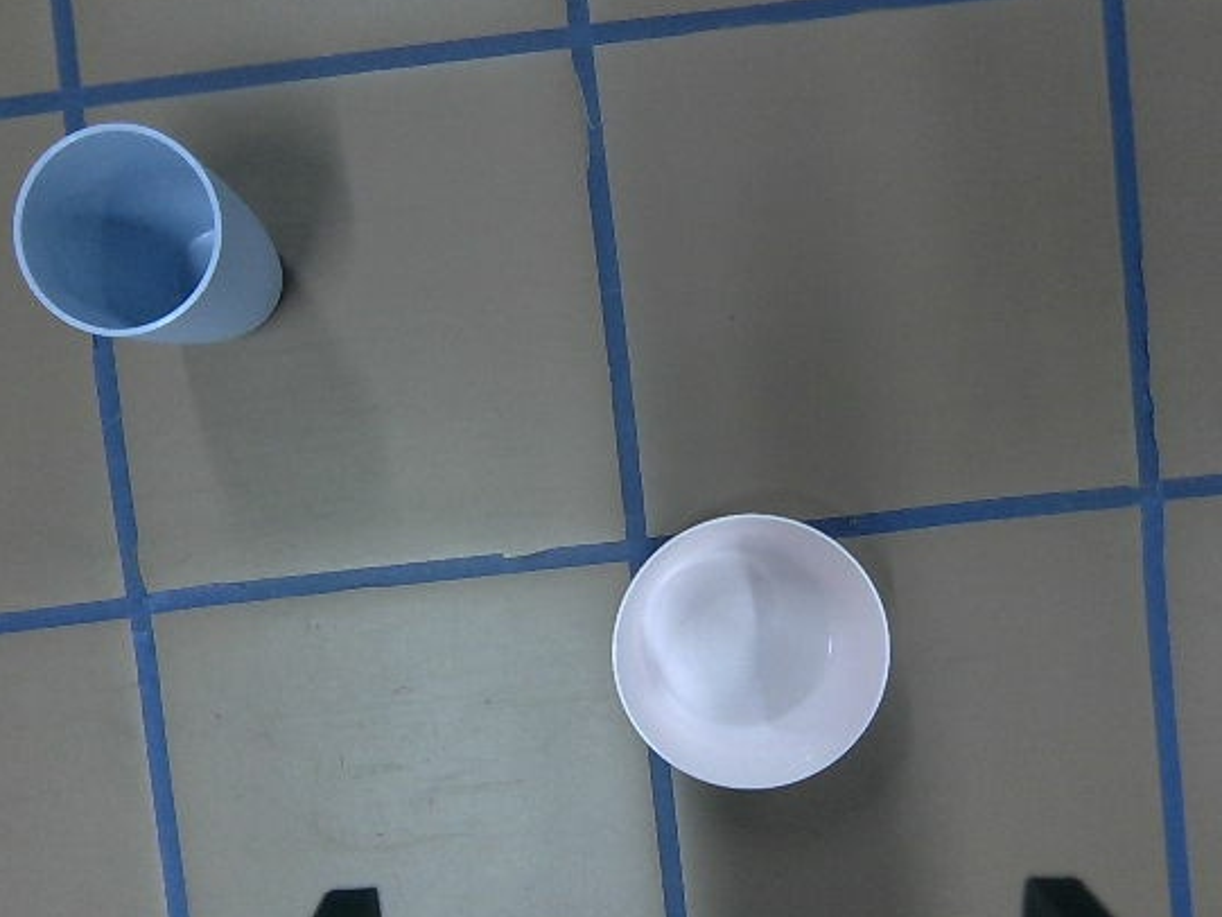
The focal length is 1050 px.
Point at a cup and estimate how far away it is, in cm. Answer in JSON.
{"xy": [138, 245], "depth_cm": 46.1}
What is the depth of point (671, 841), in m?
0.501
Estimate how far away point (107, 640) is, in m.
0.501
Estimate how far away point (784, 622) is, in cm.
49.2
